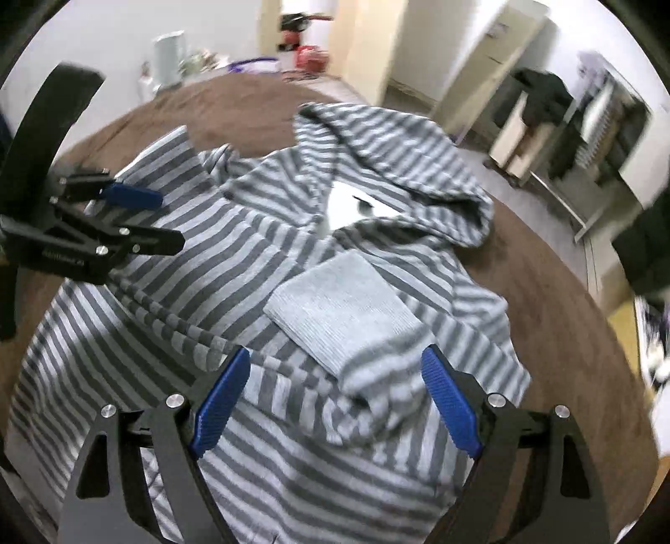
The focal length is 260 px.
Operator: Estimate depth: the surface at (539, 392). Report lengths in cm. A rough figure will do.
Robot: ~20 cm
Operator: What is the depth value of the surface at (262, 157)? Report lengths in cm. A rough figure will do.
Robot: ~30 cm
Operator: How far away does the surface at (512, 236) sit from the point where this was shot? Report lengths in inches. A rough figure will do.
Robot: ~12 in
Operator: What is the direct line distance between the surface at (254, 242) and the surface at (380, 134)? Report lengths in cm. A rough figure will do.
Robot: ~23 cm
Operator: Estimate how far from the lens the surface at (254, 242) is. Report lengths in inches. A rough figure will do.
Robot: ~8 in
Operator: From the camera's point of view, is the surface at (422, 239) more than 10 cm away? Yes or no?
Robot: Yes
